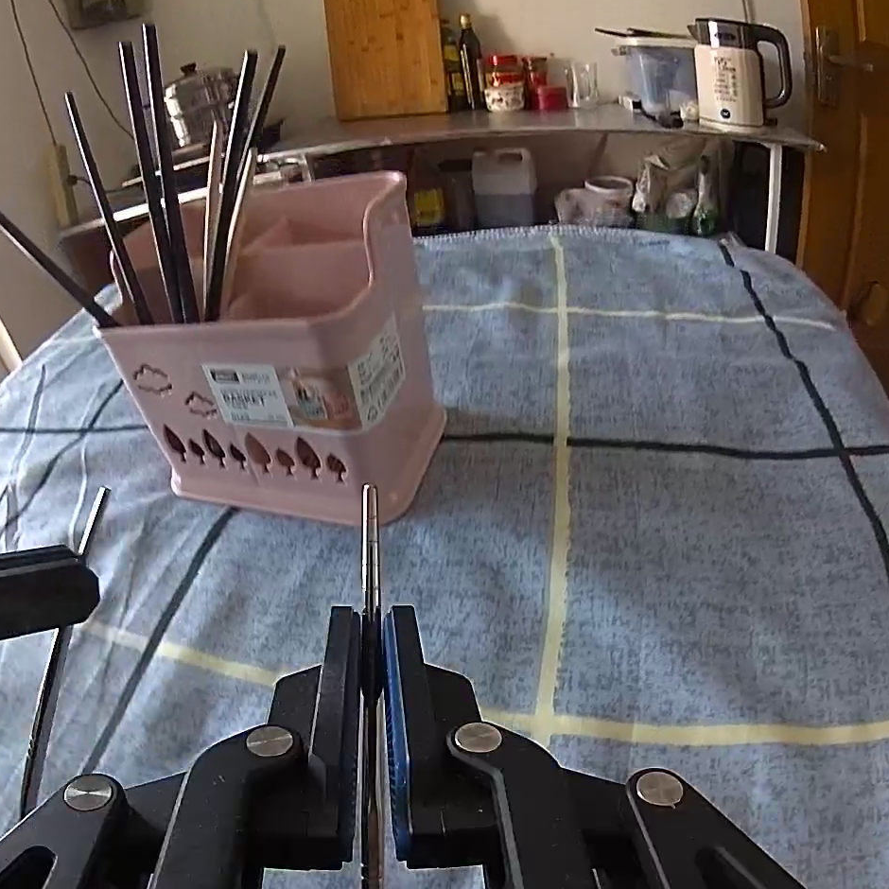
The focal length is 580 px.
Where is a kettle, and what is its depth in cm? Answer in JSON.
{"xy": [728, 64], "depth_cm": 70.5}
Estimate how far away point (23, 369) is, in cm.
52.9
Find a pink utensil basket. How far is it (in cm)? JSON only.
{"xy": [298, 402], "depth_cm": 24.1}
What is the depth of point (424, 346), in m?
0.289
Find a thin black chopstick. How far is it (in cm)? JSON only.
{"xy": [177, 244], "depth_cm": 20.3}
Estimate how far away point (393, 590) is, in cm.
24.1
